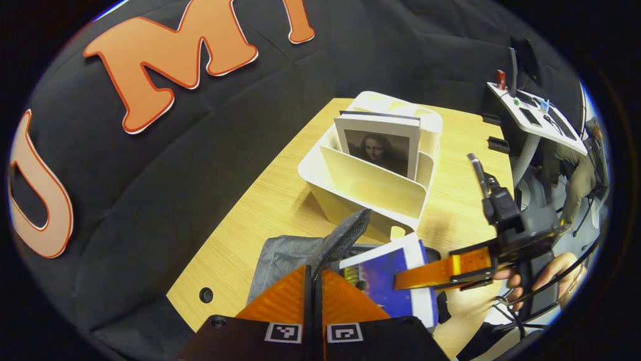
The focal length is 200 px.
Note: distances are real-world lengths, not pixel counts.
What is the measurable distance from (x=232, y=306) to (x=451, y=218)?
610mm

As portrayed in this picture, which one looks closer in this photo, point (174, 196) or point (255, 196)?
point (174, 196)

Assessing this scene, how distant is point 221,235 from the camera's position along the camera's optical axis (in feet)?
1.80

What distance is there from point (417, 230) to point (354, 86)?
0.98 m

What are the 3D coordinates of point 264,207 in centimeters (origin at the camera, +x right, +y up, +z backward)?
(-17.0, -9.2, -58.4)

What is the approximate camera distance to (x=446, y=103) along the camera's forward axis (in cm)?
98.6

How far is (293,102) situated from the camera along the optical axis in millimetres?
685

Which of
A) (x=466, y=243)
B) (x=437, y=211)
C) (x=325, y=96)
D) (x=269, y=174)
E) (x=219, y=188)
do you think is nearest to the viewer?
(x=466, y=243)

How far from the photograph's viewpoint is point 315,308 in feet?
0.27

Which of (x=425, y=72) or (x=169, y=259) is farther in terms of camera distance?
(x=425, y=72)

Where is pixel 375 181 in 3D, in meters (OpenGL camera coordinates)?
(0.116, -0.001, -0.411)

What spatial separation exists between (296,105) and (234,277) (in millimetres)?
685

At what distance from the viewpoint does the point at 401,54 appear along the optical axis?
2.945 feet

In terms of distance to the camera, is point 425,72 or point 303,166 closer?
point 303,166

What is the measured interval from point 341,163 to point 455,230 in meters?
0.33

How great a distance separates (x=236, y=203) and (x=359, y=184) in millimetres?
415

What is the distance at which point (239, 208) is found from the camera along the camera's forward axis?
606 mm

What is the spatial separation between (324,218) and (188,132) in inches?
16.42

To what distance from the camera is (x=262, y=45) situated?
428 mm

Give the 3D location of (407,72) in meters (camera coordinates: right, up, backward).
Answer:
(0.538, 0.751, -0.978)

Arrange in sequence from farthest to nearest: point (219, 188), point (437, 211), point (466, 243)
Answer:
point (219, 188) > point (437, 211) > point (466, 243)

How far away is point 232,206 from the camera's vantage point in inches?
24.17

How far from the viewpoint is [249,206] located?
0.60 meters
